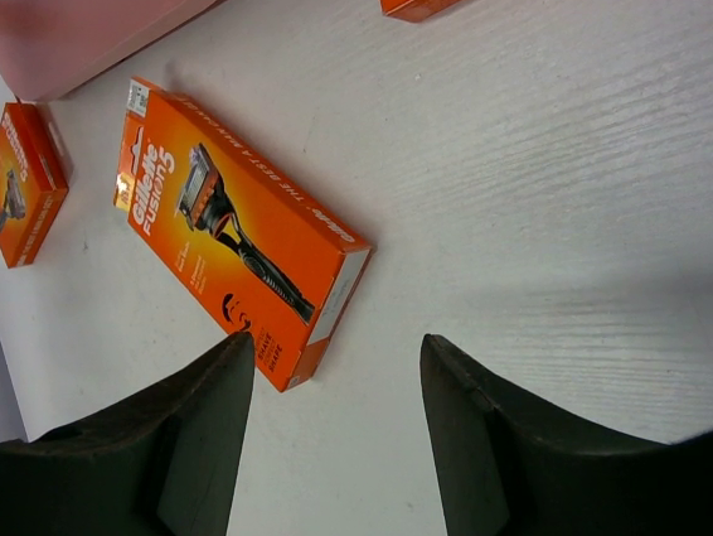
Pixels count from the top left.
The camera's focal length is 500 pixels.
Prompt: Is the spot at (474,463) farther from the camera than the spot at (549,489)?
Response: Yep.

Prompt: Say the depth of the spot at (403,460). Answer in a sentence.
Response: The spot at (403,460) appears at a camera distance of 10.1 inches.

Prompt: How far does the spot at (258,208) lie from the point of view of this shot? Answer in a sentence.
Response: The spot at (258,208) sits 9.9 inches from the camera.

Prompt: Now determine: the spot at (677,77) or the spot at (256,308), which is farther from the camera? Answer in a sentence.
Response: When the spot at (677,77) and the spot at (256,308) are compared by camera distance, the farther is the spot at (256,308).

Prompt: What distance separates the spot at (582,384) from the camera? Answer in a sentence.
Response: By my estimate, the spot at (582,384) is 7.6 inches from the camera.

